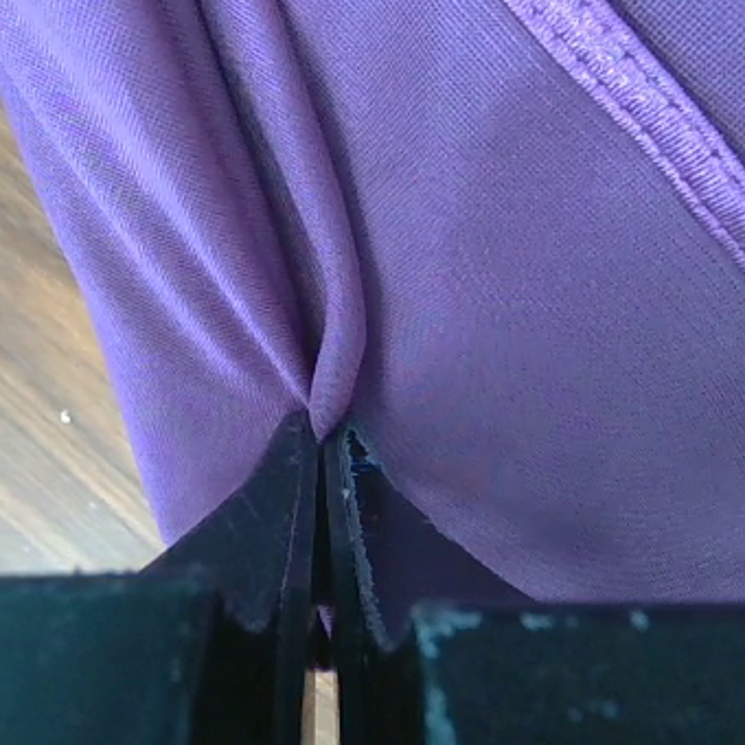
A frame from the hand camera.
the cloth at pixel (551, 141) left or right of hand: Right.
